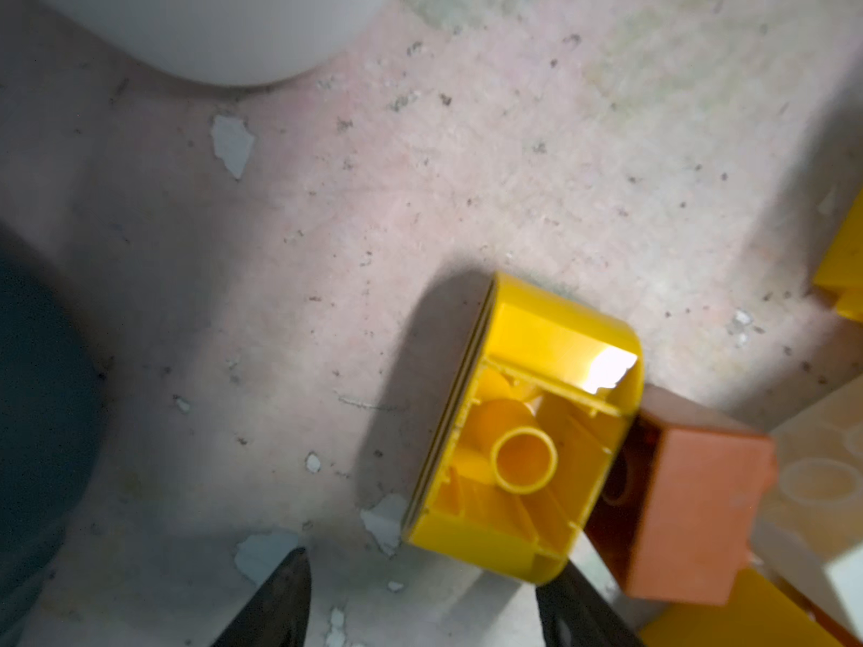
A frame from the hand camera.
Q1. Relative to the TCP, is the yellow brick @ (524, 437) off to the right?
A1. Yes.

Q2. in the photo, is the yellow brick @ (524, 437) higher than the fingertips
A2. Yes.

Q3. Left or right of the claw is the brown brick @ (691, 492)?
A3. right

